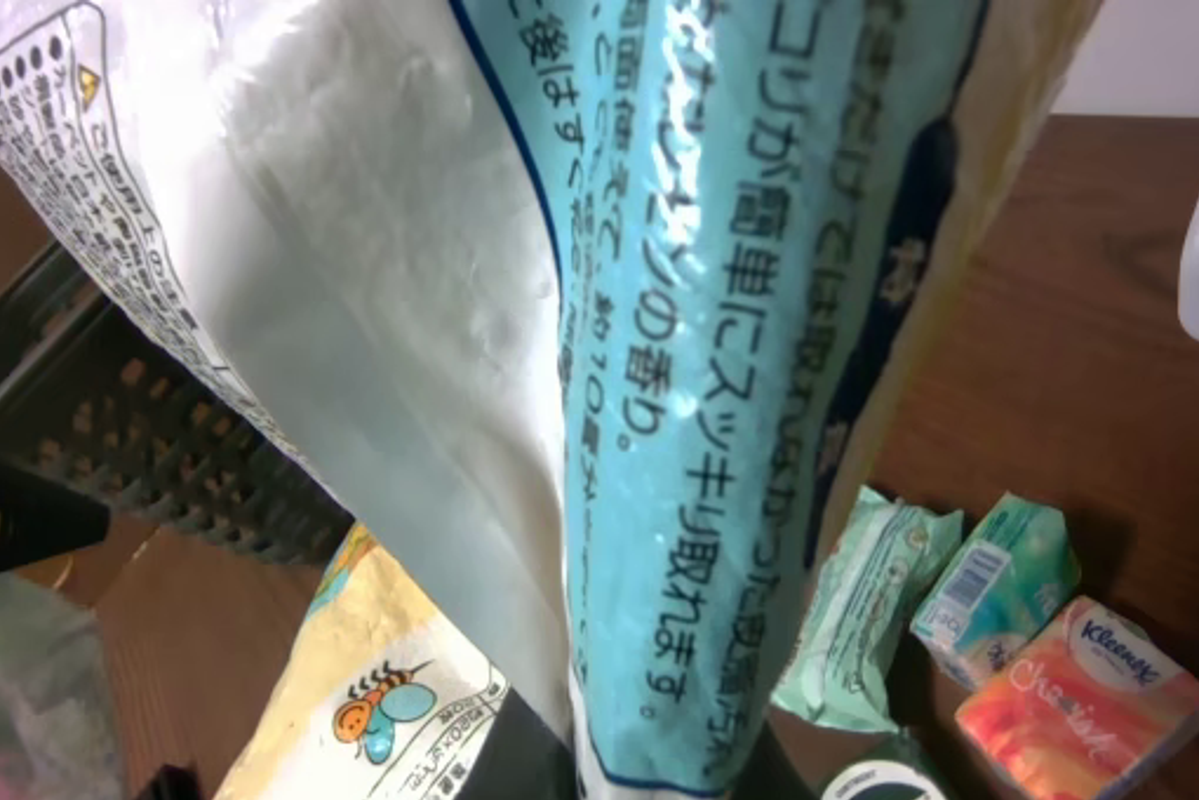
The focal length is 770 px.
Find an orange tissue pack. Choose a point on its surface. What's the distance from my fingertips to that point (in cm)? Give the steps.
Where the fingertips would meet: pixel (602, 700), depth: about 9.5 cm
Orange tissue pack: pixel (1094, 707), depth: about 27.9 cm
Ahead = object depth - fingertip depth = 27.9 - 9.5 = 18.4 cm
Right of the fingertips: about 18.1 cm
Down from the fingertips: about 7.1 cm
Straight-line distance = sqrt(ahead^2 + right^2 + down^2) = sqrt(18.4^2 + 18.1^2 + 7.1^2) = 26.8 cm
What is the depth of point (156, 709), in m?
0.66
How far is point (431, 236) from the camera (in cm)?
8.5
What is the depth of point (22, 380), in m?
0.41
